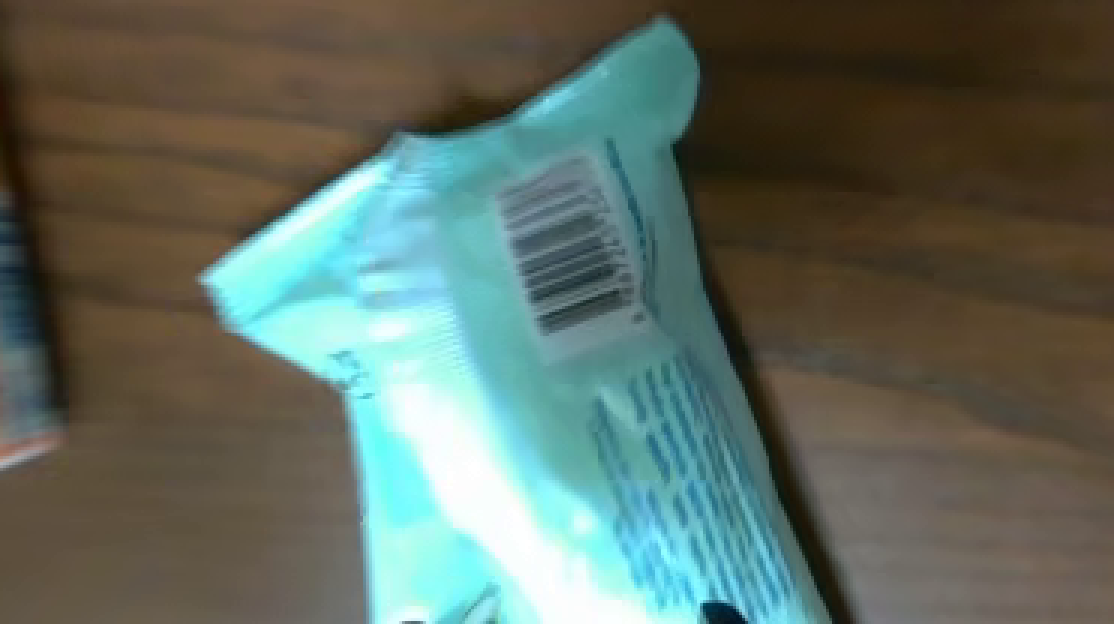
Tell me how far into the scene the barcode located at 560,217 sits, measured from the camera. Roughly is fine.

Roughly 6 inches from the viewpoint.

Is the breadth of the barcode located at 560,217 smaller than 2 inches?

Yes.

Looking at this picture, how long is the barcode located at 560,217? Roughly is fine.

Maybe 1 inch.

